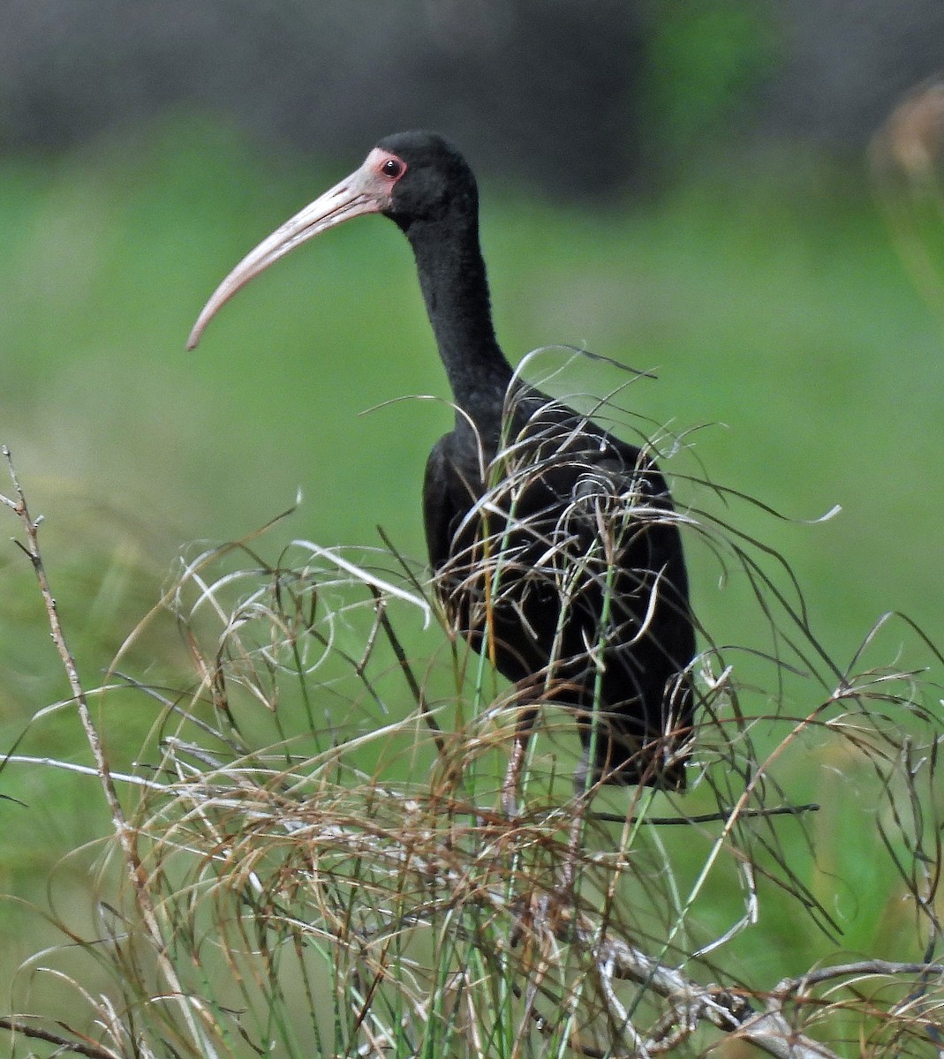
Q1. what is distance of the bare-faced ibis at (528,497) to the camera
Measure in inches. Digits only.
A1. 46.8

